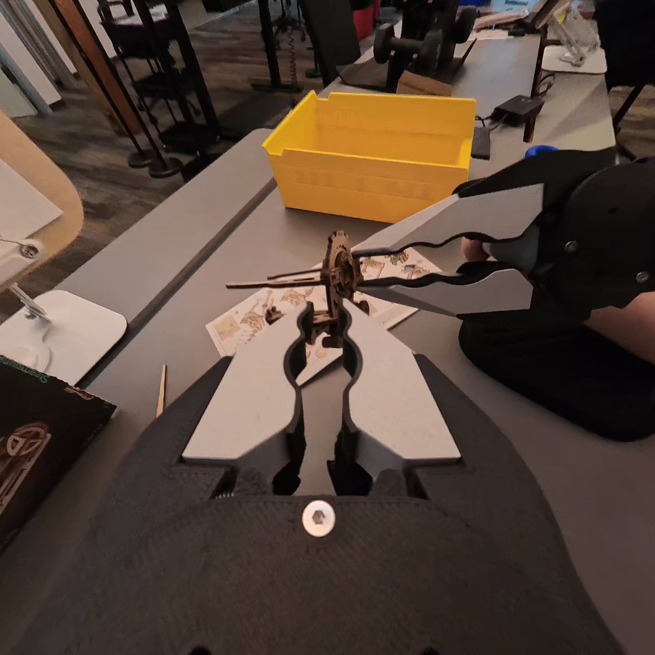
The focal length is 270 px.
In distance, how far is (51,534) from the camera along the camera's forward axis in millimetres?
236

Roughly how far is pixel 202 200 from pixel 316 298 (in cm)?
32.7

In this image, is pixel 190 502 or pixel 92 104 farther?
pixel 92 104

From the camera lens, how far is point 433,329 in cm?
32.8

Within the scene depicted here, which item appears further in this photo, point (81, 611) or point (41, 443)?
point (41, 443)

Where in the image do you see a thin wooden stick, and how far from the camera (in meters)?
[161, 390], 0.299 meters

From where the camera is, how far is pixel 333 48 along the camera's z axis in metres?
0.911

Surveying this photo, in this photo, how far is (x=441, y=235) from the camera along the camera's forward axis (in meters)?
0.150

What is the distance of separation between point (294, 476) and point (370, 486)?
2.72 inches

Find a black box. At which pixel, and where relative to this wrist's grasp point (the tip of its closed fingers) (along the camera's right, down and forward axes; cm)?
(35, 443), offset (-24.0, 11.0, 7.4)

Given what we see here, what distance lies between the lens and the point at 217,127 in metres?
2.149

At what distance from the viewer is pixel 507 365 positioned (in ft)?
0.917

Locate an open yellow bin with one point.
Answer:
(368,156)

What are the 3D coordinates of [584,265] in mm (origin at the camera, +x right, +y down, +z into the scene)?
(136, -33, 145)

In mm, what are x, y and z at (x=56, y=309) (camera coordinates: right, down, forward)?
(-367, -25, 371)

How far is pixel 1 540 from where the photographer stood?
22.6 cm

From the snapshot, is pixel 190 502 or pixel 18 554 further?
pixel 18 554

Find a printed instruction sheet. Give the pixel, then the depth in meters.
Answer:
(248,326), 0.338 meters

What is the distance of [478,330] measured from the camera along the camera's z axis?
304 millimetres

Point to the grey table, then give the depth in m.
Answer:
[177, 248], 0.434 m

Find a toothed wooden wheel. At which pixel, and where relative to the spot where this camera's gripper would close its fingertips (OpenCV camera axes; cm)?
(338, 262), offset (0.7, -2.4, 0.9)

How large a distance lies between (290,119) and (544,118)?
653 mm

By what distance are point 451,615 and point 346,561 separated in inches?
0.63
